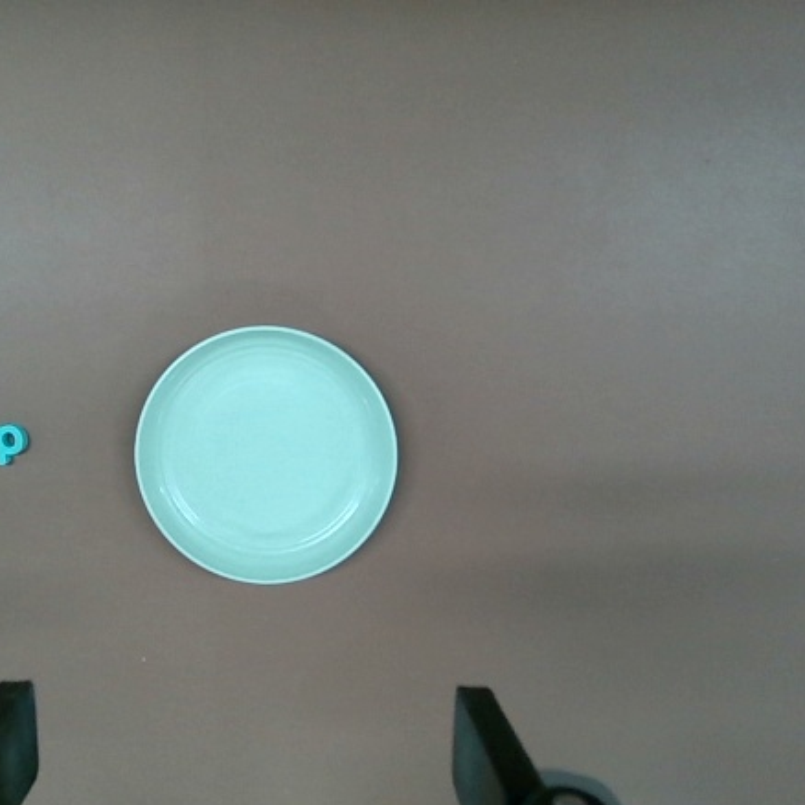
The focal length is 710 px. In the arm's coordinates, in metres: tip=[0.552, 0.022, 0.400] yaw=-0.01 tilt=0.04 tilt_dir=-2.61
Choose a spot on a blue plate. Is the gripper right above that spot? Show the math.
Blue plate: at (267, 432)
Going straight down, the gripper lands at: (297, 451)
Gap right in the picture ≈ -0.023 m
Gap up in the picture ≈ 0.015 m
Picture right, in the arm's axes = (cos(yaw), sin(yaw)) = (cos(-0.01), sin(-0.01)) = (1.000, -0.010)
Picture up, in the arm's axes = (-sin(yaw), cos(yaw)) = (0.010, 1.000)
Move = gap right × picture right + gap up × picture up = -0.023 × (1.000, -0.010) + 0.015 × (0.010, 1.000) = (-0.023, 0.015) m
Goal = tip + move = (0.552, 0.022) + (-0.023, 0.015) = (0.529, 0.037) m
Distance to move = √((-0.023)² + 0.015²) = 0.027 m
Lined up (within 0.02 m)? 0.027 ≥ 0.02, so no
